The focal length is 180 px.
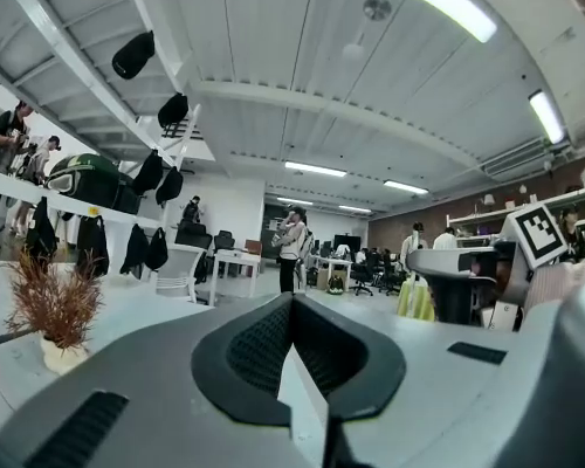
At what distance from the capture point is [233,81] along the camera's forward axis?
169.8 centimetres

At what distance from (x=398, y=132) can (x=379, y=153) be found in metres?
0.995

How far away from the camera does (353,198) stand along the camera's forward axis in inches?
206.89

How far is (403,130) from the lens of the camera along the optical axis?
6.790ft

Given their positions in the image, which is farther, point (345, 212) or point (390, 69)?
point (345, 212)

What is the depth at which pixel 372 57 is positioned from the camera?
119.0 cm

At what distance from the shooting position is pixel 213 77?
63.79 inches

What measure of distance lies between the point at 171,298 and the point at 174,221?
4.368 metres

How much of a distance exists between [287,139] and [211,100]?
4.990 ft

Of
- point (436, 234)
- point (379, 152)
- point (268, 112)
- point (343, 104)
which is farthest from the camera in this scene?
point (436, 234)

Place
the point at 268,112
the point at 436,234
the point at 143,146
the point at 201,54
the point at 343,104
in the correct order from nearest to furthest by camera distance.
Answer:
the point at 143,146 < the point at 201,54 < the point at 343,104 < the point at 268,112 < the point at 436,234

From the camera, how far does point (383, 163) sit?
3.390 meters

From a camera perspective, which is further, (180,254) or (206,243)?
(206,243)

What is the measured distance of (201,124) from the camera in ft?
7.525

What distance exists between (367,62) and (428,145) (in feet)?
5.461

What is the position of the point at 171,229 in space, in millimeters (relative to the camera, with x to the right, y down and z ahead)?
(-3153, -35, 4081)

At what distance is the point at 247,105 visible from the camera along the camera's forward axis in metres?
2.171

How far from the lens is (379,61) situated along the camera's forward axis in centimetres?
121.4

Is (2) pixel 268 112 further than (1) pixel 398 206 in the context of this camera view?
No

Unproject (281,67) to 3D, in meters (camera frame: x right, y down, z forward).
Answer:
(-0.116, -1.880, 1.485)

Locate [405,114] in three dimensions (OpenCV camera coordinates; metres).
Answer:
(1.612, -1.629, 1.896)

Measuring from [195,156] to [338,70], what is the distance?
11.860 feet

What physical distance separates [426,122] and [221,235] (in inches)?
183.38
